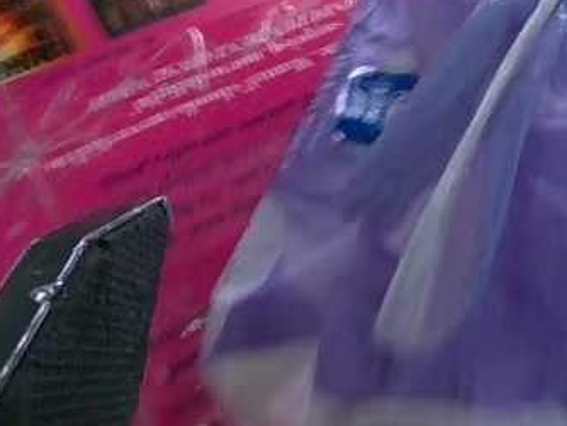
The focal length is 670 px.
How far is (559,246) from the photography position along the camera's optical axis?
99 mm

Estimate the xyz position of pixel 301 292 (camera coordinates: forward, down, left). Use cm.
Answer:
(11.1, 1.3, -0.3)

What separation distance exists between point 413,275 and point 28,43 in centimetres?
15.7

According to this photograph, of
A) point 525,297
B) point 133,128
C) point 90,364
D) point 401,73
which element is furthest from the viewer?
point 133,128

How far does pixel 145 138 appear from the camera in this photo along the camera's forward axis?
18.8 centimetres

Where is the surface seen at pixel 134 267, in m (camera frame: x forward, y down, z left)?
(0.093, 0.007, 0.019)

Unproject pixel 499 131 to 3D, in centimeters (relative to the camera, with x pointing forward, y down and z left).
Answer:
(9.5, -1.2, -3.2)

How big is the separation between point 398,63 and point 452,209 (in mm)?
46

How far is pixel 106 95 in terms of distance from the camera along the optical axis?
19.6cm

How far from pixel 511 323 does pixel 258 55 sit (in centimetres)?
12.8

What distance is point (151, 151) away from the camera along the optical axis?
0.608 feet

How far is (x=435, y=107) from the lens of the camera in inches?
4.04

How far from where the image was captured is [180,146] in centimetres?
18.6

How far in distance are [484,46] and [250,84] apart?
103 mm

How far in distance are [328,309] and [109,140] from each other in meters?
0.104

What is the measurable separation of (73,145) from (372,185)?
10.8 cm

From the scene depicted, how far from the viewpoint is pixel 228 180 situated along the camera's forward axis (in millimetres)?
180

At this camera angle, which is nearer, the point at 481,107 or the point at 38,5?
the point at 481,107

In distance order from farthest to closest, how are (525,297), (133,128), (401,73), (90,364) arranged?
(133,128)
(401,73)
(525,297)
(90,364)

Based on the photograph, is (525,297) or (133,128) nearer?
(525,297)

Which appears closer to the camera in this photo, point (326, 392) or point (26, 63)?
point (326, 392)

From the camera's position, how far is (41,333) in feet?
0.225

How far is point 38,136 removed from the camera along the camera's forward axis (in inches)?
7.49
